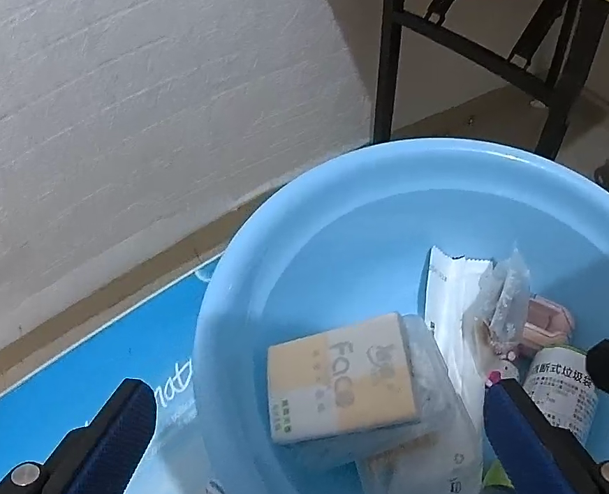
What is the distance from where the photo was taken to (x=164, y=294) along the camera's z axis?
303 millimetres

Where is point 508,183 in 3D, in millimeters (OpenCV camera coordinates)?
(125, -40, 241)

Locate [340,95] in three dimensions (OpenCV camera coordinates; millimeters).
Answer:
(81, -352, 950)

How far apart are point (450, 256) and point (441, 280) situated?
2.1 cm

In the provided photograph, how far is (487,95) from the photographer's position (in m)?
1.277

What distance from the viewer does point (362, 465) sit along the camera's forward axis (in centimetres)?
19.5

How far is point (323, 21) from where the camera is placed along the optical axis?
78.5cm

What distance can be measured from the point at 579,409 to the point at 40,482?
0.752 ft

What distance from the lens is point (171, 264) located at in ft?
3.247

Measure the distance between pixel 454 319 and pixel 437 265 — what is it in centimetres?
3.9

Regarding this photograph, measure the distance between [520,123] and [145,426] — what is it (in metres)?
1.520

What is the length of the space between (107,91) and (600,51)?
1583 millimetres

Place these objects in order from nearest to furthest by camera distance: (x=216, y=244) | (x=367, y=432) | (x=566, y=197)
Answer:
(x=367, y=432)
(x=566, y=197)
(x=216, y=244)

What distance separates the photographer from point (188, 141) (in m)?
0.805

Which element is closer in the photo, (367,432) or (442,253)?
(367,432)

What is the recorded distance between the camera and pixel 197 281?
310 millimetres

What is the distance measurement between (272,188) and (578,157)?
3.321 ft

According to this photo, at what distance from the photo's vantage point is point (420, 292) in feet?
0.894

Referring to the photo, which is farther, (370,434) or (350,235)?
(350,235)

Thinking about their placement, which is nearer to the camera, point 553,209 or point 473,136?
point 553,209

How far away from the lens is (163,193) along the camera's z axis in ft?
2.783

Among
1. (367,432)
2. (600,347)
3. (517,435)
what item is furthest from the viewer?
(367,432)

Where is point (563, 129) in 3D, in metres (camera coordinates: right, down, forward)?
(0.387, -0.181, 0.545)
